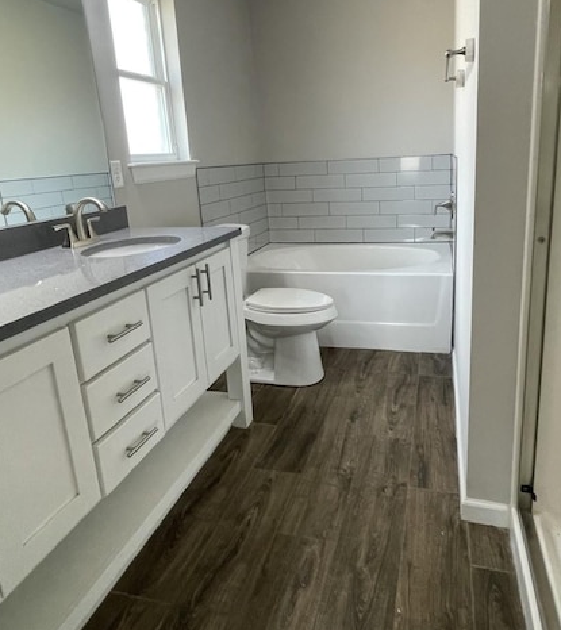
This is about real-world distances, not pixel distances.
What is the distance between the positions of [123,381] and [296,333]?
3.95 ft

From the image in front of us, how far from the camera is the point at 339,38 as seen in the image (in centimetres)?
302

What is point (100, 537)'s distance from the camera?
145 centimetres

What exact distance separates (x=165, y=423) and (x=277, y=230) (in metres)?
2.44

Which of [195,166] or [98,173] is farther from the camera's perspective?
[195,166]

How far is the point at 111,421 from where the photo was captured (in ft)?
4.20

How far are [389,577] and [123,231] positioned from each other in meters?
1.66

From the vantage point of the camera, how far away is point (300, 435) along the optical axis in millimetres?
2033

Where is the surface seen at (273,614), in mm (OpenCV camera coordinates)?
(-9, 797, 1292)

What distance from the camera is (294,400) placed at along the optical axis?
232cm

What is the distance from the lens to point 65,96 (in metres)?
1.73

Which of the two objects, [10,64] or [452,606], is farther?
[10,64]

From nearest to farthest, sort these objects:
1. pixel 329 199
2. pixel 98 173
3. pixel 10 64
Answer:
pixel 10 64 < pixel 98 173 < pixel 329 199

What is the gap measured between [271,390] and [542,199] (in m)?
1.71

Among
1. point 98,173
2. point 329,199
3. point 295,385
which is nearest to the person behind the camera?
point 98,173

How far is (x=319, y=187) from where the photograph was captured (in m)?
3.44

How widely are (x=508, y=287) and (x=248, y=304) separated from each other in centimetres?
149

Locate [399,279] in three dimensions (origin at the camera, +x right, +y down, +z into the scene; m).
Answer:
(0.73, -0.23, 2.60)

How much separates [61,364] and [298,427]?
4.04ft

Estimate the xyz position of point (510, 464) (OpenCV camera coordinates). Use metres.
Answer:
(0.73, 0.46, 1.39)

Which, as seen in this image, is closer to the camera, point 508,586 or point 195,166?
point 508,586

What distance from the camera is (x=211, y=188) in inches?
110

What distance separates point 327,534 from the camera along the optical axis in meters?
1.51
